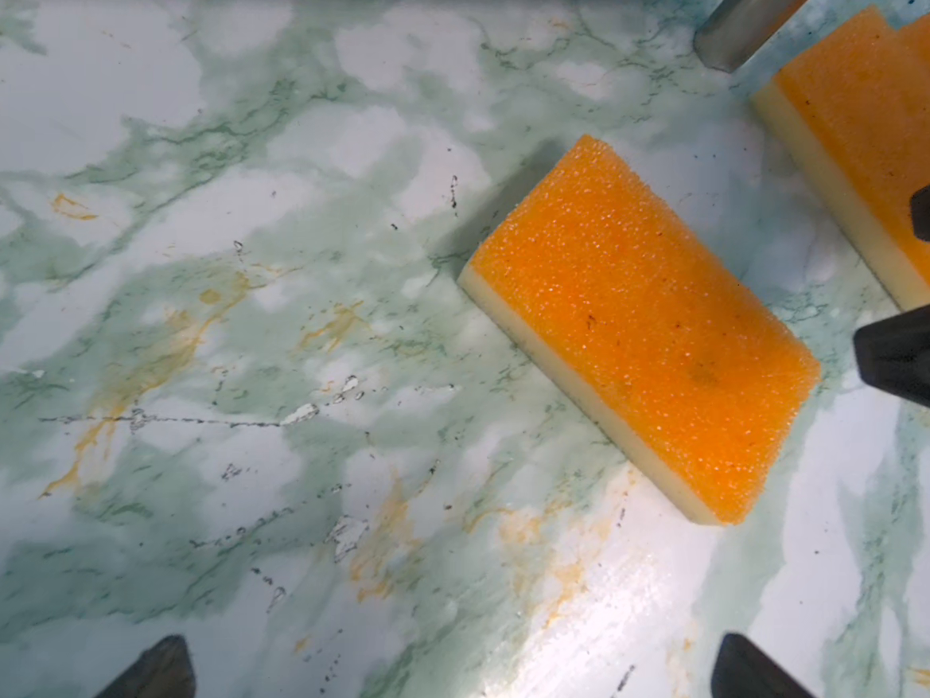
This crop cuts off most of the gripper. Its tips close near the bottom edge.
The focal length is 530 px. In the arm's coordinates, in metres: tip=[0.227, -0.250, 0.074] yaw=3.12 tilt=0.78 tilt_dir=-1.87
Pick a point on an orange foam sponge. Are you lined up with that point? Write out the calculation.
Orange foam sponge: at (594, 275)
Going straight down, the gripper lands at: (385, 608)
Gap right in the image ~ 0.062 m
Gap up in the image ~ 0.095 m
Image right, in the arm's axes = (cos(yaw), sin(yaw)) = (cos(3.12), sin(3.12)) = (-1.000, 0.022)
Image up, in the arm's axes = (-sin(yaw), cos(yaw)) = (-0.022, -1.000)
Move = gap right * image right + gap up * image up = 0.062 * (-1.000, 0.022) + 0.095 * (-0.022, -1.000) = (-0.064, -0.094) m
Goal = tip + move = (0.227, -0.250) + (-0.064, -0.094) = (0.163, -0.344) m
Distance to move = sqrt((-0.064)**2 + (-0.094)**2) = 0.114 m
Lined up (within 0.02 m)? 0.114 >= 0.02, so no
